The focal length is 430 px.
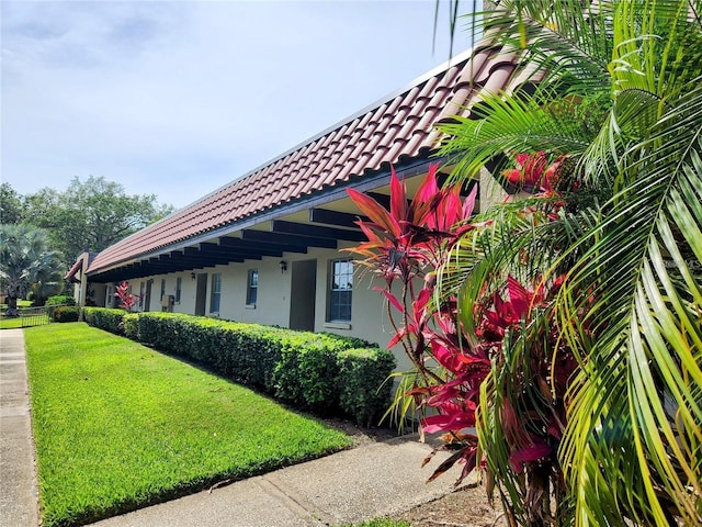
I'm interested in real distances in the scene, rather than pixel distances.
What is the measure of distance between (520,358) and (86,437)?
218 inches

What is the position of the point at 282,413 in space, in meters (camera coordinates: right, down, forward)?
(-1.00, 2.19, 6.27)

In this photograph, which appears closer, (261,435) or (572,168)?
(572,168)

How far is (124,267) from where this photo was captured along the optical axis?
70.1 ft

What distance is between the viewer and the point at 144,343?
14664mm

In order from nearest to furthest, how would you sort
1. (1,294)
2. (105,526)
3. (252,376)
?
(105,526) → (252,376) → (1,294)

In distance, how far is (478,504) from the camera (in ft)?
11.4

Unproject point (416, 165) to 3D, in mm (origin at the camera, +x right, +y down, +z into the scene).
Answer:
(695, -1045, 4562)

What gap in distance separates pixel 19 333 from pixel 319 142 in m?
21.8

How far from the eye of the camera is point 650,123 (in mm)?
1726

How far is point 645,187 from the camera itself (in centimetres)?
150

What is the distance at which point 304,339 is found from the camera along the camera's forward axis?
675 cm

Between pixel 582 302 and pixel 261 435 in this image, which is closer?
pixel 582 302

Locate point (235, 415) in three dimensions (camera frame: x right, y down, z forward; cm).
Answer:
(-164, 216, 608)

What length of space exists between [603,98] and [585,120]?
138mm

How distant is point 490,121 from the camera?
2.35 meters

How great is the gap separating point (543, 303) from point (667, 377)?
99 centimetres

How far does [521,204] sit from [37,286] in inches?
1881

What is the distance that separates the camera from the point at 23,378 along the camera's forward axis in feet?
31.5

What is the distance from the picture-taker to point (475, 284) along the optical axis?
2012mm

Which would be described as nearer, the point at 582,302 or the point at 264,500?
the point at 582,302

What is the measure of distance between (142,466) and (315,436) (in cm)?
190

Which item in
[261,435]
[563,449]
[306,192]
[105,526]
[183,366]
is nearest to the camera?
[563,449]
